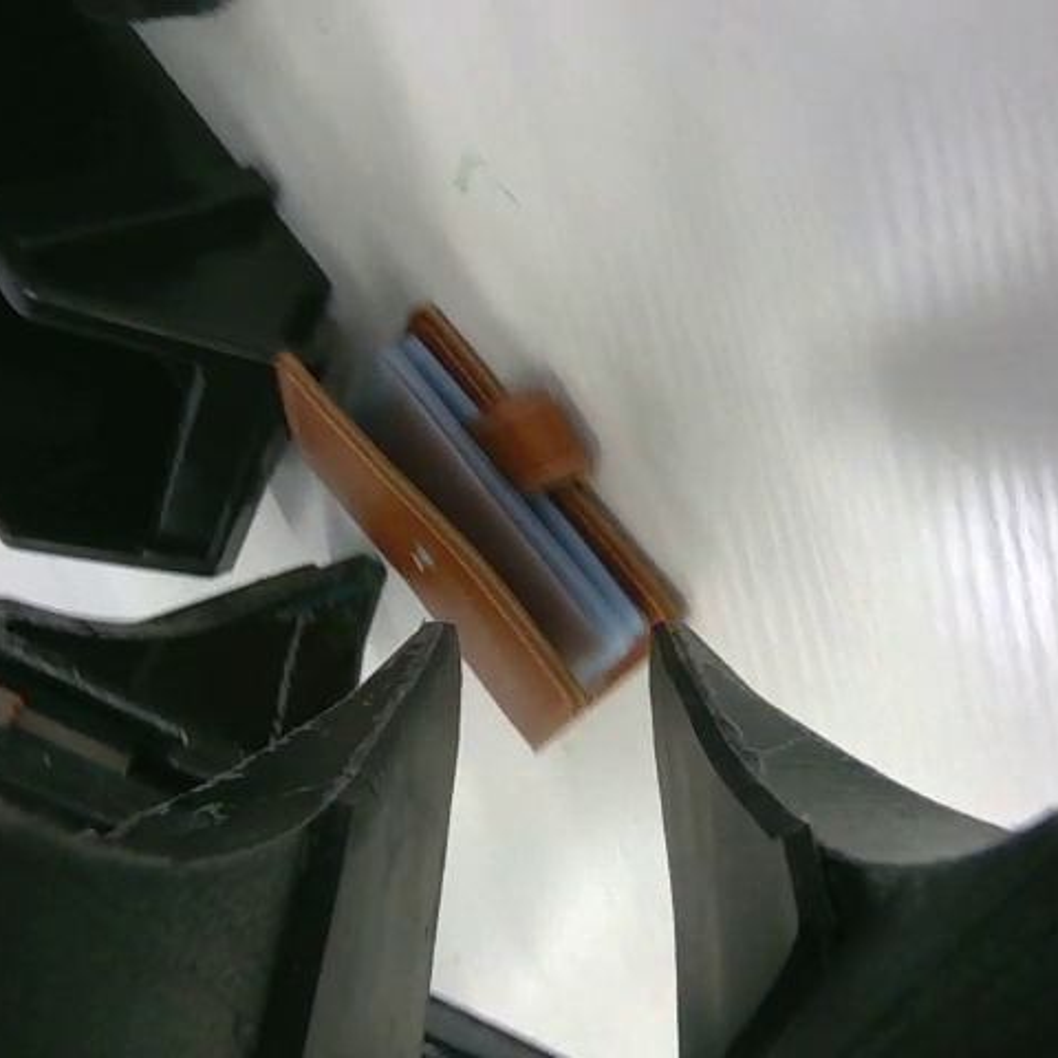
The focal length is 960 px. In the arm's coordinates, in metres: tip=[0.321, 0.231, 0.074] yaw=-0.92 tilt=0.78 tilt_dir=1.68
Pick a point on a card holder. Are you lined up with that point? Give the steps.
Card holder: at (459, 486)
Spot straight below the gripper: (765, 492)
Offset right in the picture ~ -0.069 m
Offset up in the picture ~ -0.013 m
Picture right, in the arm's axes = (cos(yaw), sin(yaw)) = (cos(-0.92), sin(-0.92)) = (0.606, -0.796)
Picture up, in the arm's axes = (-sin(yaw), cos(yaw)) = (0.796, 0.606)
Move = offset right * picture right + offset up * picture up = -0.069 * (0.606, -0.796) + (-0.013) * (0.796, 0.606) = (-0.052, 0.047) m
Target = tip + move = (0.321, 0.231) + (-0.052, 0.047) = (0.269, 0.278) m
Length of the move = sqrt((-0.052)**2 + 0.047**2) = 0.070 m
Lined up (within 0.02 m)? 0.070 >= 0.02, so no
